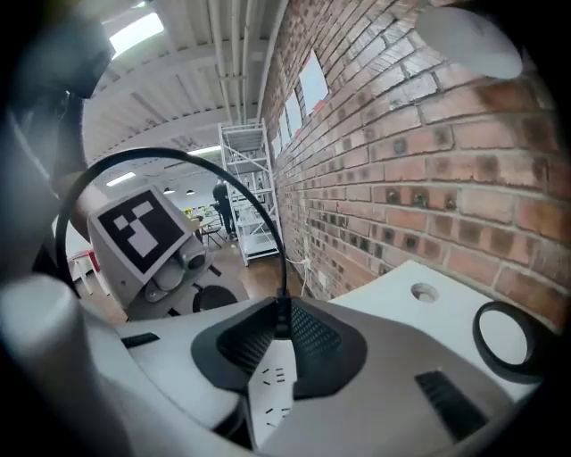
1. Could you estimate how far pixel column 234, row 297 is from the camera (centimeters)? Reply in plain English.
The distance from the camera to pixel column 234, row 297 is 13.2 centimeters.
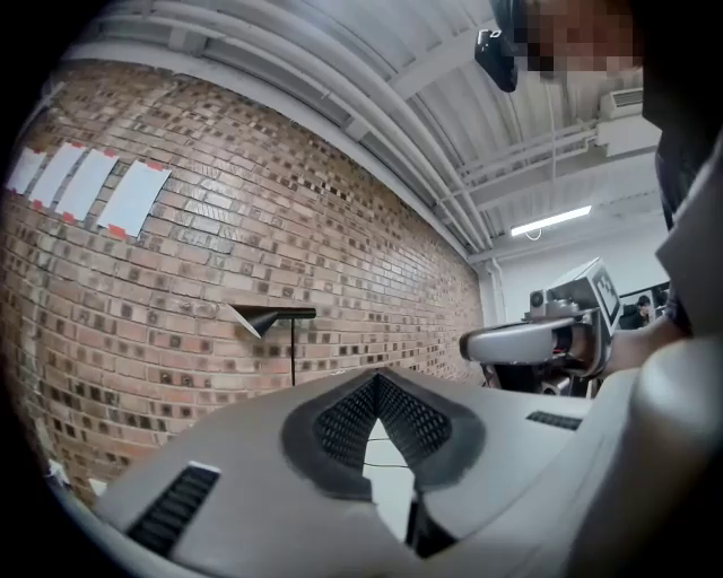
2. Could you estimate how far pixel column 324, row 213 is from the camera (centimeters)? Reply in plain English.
The distance from the camera to pixel column 324, row 213 is 88.2 centimeters.
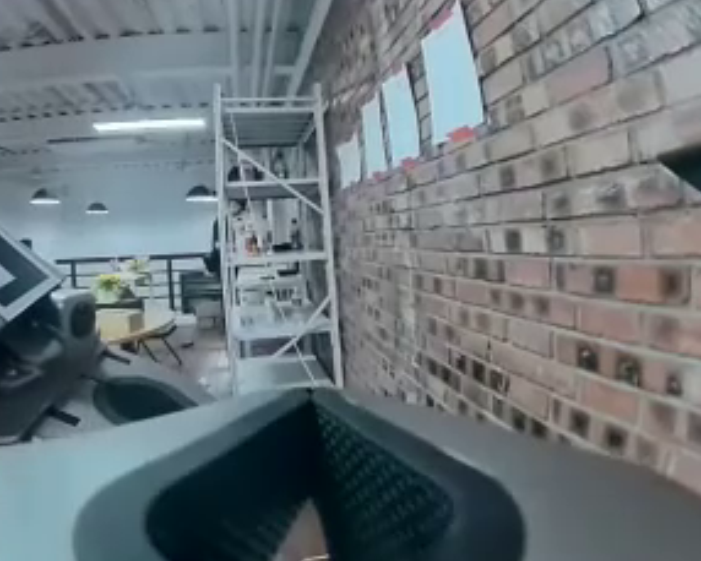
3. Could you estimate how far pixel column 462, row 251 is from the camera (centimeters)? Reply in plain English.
The distance from the camera to pixel column 462, row 251 is 87.1 centimeters.
